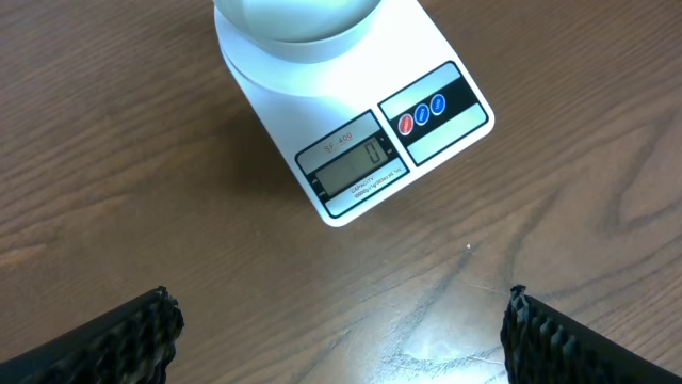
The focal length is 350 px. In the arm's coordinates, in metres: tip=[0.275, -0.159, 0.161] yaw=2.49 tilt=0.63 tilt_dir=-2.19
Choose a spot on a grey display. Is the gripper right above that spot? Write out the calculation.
Grey display: at (366, 156)
Going straight down, the gripper lands at: (347, 276)
Offset right in the picture ≈ 0.013 m
Offset up in the picture ≈ 0.088 m
Picture right, in the arm's axes = (cos(yaw), sin(yaw)) = (cos(2.49), sin(2.49)) = (-0.795, 0.606)
Picture up, in the arm's axes = (-sin(yaw), cos(yaw)) = (-0.606, -0.795)
Move = offset right × picture right + offset up × picture up = 0.013 × (-0.795, 0.606) + 0.088 × (-0.606, -0.795) = (-0.064, -0.062) m
Target = tip + move = (0.275, -0.159) + (-0.064, -0.062) = (0.211, -0.221) m
Distance to move = √((-0.064)² + (-0.062)²) = 0.089 m
Lined up (within 0.02 m)? 0.089 ≥ 0.02, so no
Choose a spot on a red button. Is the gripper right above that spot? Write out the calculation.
Red button: at (406, 124)
Going straight down, the gripper lands at: (347, 276)
Offset right in the picture ≈ 0.044 m
Offset up in the picture ≈ 0.113 m
Picture right, in the arm's axes = (cos(yaw), sin(yaw)) = (cos(2.49), sin(2.49)) = (-0.795, 0.606)
Picture up, in the arm's axes = (-sin(yaw), cos(yaw)) = (-0.606, -0.795)
Move = offset right × picture right + offset up × picture up = 0.044 × (-0.795, 0.606) + 0.113 × (-0.606, -0.795) = (-0.103, -0.063) m
Target = tip + move = (0.275, -0.159) + (-0.103, -0.063) = (0.172, -0.222) m
Distance to move = √((-0.103)² + (-0.063)²) = 0.121 m
Lined up (within 0.02 m)? 0.121 ≥ 0.02, so no
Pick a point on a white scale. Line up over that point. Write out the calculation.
White scale: at (370, 113)
Going straight down, the gripper lands at: (347, 276)
Offset right in the picture ≈ 0.017 m
Offset up in the picture ≈ 0.120 m
Picture right, in the arm's axes = (cos(yaw), sin(yaw)) = (cos(2.49), sin(2.49)) = (-0.795, 0.606)
Picture up, in the arm's axes = (-sin(yaw), cos(yaw)) = (-0.606, -0.795)
Move = offset right × picture right + offset up × picture up = 0.017 × (-0.795, 0.606) + 0.120 × (-0.606, -0.795) = (-0.086, -0.085) m
Target = tip + move = (0.275, -0.159) + (-0.086, -0.085) = (0.189, -0.244) m
Distance to move = √((-0.086)² + (-0.085)²) = 0.121 m
Already lined up (within 0.02 m)? 0.121 ≥ 0.02, so no
